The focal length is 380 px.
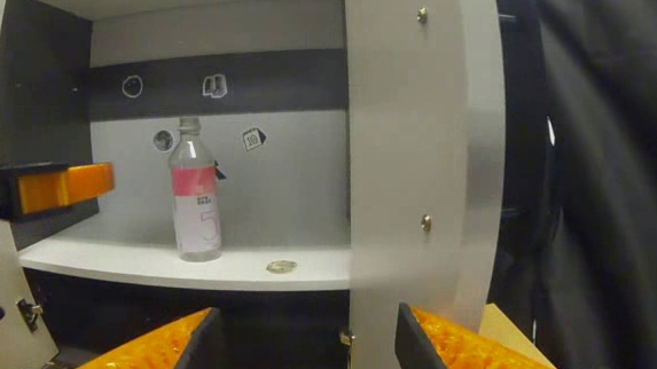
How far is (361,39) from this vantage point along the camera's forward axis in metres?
0.272

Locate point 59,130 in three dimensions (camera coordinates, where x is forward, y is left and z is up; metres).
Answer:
(0.458, 0.424, 0.090)

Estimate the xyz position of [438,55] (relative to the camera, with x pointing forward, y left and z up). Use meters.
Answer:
(0.129, -0.043, 0.056)

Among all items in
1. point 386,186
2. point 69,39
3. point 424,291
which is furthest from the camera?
point 69,39

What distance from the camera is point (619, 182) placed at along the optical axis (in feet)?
2.069

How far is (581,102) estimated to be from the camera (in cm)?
72.1

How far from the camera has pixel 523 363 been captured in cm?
9.3

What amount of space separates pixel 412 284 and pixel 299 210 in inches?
17.12

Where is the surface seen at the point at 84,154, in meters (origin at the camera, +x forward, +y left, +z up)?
(0.531, 0.421, 0.053)

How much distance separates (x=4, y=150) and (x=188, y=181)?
0.884 feet

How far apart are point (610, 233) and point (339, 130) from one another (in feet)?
2.232

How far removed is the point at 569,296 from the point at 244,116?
2.994ft

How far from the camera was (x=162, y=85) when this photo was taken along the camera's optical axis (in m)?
0.540

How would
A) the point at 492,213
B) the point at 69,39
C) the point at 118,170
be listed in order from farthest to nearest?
1. the point at 118,170
2. the point at 69,39
3. the point at 492,213

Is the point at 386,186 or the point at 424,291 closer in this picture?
the point at 424,291

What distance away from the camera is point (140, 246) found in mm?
452

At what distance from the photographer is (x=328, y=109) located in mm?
569

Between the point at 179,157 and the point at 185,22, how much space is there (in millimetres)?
298

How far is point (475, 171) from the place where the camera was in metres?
0.116

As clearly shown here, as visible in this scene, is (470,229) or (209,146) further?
(209,146)

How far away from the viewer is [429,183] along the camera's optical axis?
153 millimetres

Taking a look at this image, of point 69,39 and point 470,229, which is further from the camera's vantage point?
point 69,39

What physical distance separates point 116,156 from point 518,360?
2.117 feet
